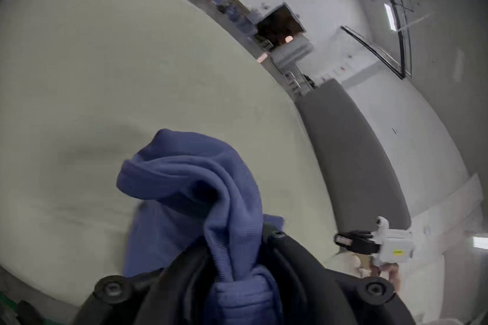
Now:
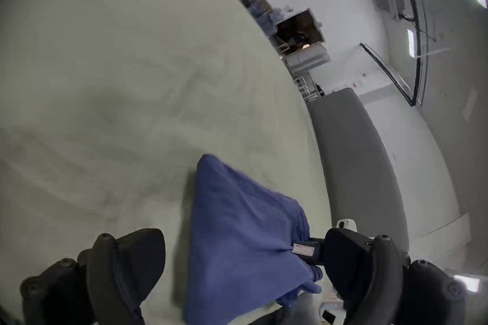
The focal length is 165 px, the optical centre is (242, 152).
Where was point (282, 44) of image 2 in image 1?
[264, 42]
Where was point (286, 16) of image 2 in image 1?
[263, 15]
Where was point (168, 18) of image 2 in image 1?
[146, 83]
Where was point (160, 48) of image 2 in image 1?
[146, 116]
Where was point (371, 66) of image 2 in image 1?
[355, 47]
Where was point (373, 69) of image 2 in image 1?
[357, 50]
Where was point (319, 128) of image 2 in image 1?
[309, 123]
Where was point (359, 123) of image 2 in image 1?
[345, 111]
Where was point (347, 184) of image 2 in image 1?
[342, 172]
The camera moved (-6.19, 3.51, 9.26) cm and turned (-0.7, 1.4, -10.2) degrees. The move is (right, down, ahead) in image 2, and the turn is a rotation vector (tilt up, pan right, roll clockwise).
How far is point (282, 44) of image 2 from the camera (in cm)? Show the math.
In image 1: (264, 42)
Lens distortion: too large to triangulate
Depth by eye ≈ 629.7 cm
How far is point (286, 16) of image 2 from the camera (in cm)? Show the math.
In image 1: (263, 15)
Lens distortion: too large to triangulate
Depth by eye ≈ 484.9 cm
